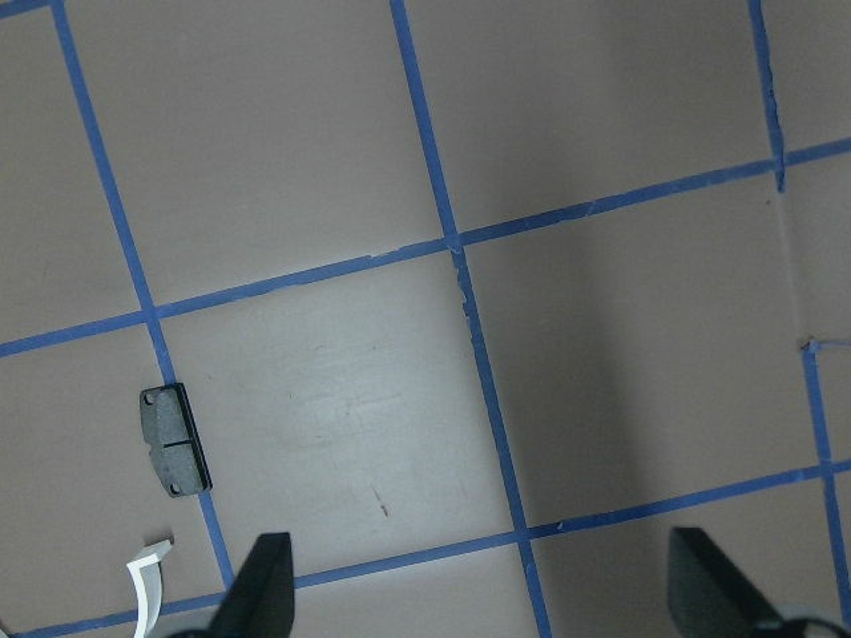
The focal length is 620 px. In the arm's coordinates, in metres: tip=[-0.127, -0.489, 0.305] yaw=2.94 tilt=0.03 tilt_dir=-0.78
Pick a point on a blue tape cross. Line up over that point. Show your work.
Blue tape cross: pixel (164, 359)
Spot straight below the gripper: (458, 356)
Error right in the picture ≈ -0.228 m
Error up in the picture ≈ 0.002 m
Picture right, in the arm's axes = (cos(yaw), sin(yaw)) = (cos(2.94), sin(2.94)) = (-0.980, 0.200)
Picture up, in the arm's axes = (-sin(yaw), cos(yaw)) = (-0.200, -0.980)
Move = error right * picture right + error up * picture up = -0.228 * (-0.980, 0.200) + 0.002 * (-0.200, -0.980) = (0.223, -0.048) m
Goal = tip + move = (-0.127, -0.489) + (0.223, -0.048) = (0.096, -0.537) m
Length of the move = sqrt(0.223^2 + (-0.048)^2) = 0.228 m
Lined up already (within 0.02 m)? 0.228 >= 0.02, so no
